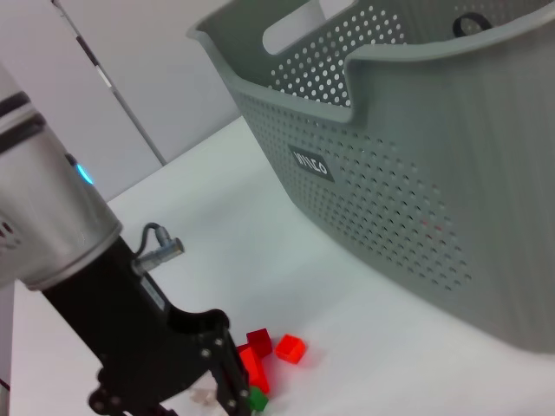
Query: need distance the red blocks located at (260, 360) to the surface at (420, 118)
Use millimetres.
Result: 231 millimetres.
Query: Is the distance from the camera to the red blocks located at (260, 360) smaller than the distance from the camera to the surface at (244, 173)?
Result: Yes.
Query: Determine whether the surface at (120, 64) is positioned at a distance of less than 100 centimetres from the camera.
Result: Yes.
